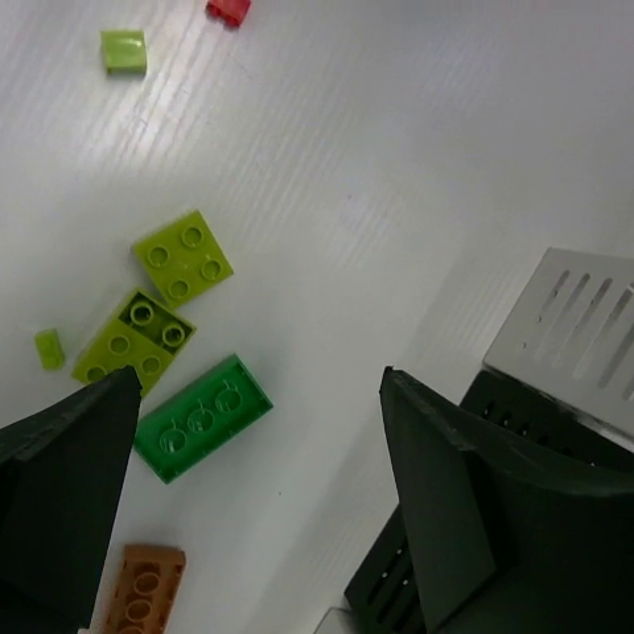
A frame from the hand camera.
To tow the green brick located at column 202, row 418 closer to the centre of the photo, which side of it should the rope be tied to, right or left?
right
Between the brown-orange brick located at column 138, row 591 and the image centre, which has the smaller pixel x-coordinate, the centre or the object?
the object
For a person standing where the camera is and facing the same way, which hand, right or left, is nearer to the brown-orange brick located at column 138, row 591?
left
